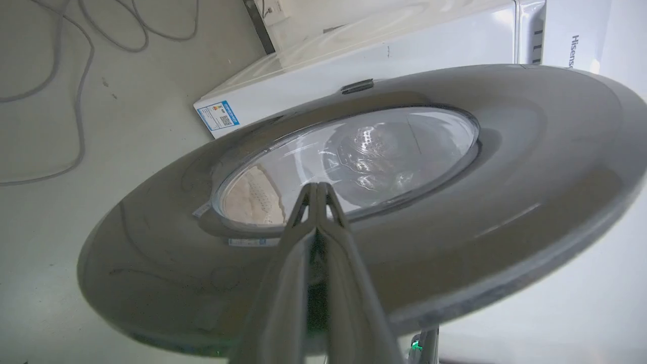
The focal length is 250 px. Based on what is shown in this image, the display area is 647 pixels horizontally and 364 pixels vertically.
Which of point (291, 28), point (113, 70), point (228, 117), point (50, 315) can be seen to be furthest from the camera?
point (291, 28)

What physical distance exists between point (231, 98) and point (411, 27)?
1.506ft

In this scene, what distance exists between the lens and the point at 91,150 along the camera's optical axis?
472 millimetres

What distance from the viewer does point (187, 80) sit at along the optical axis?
67.0 cm

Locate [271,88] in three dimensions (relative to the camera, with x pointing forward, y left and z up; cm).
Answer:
(60.8, 12.3, 21.8)

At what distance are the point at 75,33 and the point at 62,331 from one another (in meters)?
0.557

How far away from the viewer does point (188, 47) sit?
68.1cm

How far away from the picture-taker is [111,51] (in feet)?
1.679

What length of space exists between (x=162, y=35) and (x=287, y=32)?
46.1 centimetres

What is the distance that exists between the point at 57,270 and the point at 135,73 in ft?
1.412

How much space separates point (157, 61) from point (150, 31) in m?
0.074

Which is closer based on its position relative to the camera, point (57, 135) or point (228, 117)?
point (57, 135)

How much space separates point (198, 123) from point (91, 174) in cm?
28.7

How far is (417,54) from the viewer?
486mm

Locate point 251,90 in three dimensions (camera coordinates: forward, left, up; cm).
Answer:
(62.7, 17.9, 21.8)

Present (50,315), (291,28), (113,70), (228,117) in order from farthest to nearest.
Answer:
(291,28)
(228,117)
(113,70)
(50,315)

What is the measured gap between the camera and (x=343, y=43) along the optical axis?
61.8 cm

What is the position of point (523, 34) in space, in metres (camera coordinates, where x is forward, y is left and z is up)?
(0.409, -0.348, 0.247)

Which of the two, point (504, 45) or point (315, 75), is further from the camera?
point (315, 75)

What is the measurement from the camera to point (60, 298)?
40.6cm

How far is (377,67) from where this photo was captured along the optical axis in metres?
0.520

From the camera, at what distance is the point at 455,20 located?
0.439 meters

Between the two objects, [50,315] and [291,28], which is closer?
[50,315]
